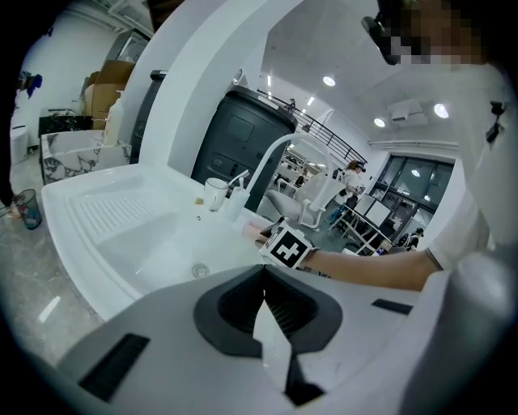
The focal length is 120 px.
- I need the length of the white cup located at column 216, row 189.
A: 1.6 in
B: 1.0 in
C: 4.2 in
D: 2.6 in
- C
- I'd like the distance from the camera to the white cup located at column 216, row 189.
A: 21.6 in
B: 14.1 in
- B
